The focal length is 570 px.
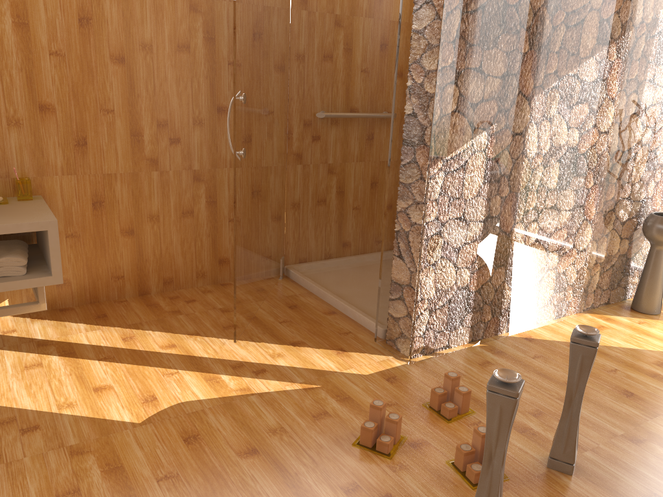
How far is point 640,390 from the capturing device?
2.33m

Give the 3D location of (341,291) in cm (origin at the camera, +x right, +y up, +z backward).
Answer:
(6, -24, -319)

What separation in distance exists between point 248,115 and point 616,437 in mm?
1858

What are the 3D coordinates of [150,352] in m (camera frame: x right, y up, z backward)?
(-0.77, -0.44, -2.44)

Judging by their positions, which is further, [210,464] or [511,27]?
[511,27]

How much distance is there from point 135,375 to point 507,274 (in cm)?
167

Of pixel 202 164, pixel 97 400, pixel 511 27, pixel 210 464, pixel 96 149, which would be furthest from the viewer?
pixel 202 164

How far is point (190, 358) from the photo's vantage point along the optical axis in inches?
94.6

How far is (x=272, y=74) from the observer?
9.05 ft

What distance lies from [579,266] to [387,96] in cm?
151

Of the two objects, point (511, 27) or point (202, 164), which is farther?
point (202, 164)

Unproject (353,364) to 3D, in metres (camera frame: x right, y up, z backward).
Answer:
(0.09, -0.49, -2.42)

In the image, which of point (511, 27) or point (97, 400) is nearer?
point (97, 400)

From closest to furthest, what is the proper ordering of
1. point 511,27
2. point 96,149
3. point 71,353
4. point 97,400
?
point 97,400, point 511,27, point 71,353, point 96,149

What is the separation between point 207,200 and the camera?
122 inches

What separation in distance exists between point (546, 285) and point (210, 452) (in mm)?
1814

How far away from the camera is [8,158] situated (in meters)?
2.54

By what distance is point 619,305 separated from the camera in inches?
127

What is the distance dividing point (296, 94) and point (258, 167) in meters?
0.75

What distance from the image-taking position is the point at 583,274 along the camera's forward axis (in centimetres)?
297

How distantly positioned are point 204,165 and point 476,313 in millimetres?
1574

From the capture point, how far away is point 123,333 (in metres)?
2.60

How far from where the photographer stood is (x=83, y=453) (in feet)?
5.88
